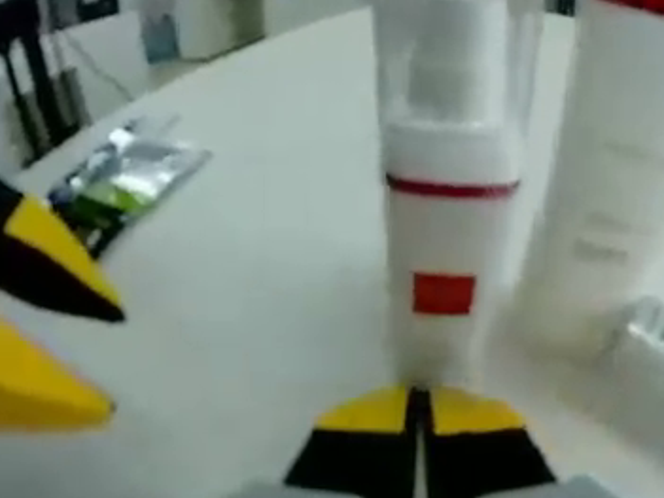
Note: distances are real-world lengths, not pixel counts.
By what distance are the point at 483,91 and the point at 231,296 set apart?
137mm

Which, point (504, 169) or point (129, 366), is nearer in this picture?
point (504, 169)

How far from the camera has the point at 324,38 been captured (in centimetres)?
51.0

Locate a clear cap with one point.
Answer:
(458, 55)

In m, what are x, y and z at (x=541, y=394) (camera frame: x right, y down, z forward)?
(0.069, 0.052, 0.116)

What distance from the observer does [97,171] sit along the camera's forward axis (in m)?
0.273

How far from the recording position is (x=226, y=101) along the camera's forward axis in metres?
0.347

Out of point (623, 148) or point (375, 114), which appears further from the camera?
point (375, 114)

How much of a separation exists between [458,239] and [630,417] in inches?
3.89

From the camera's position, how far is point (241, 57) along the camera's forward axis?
1.545 feet

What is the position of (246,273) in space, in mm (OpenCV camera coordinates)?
(-39, 11, 179)

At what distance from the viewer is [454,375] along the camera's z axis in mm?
119

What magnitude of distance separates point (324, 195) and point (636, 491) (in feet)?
0.652

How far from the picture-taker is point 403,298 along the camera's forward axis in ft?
0.331

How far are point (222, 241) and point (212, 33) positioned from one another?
357.1 centimetres

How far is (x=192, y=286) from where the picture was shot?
175 mm

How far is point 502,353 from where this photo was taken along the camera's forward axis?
0.132m

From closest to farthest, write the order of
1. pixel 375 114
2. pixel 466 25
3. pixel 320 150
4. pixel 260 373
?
pixel 466 25 < pixel 260 373 < pixel 320 150 < pixel 375 114
